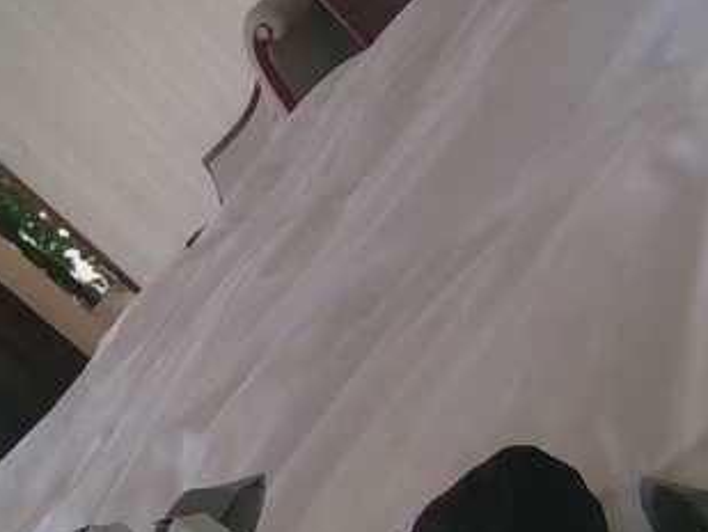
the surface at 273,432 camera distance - 418mm
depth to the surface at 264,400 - 457mm
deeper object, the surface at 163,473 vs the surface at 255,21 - the surface at 255,21
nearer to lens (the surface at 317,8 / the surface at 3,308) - the surface at 317,8
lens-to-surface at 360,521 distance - 297mm
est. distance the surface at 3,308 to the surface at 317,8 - 2841mm
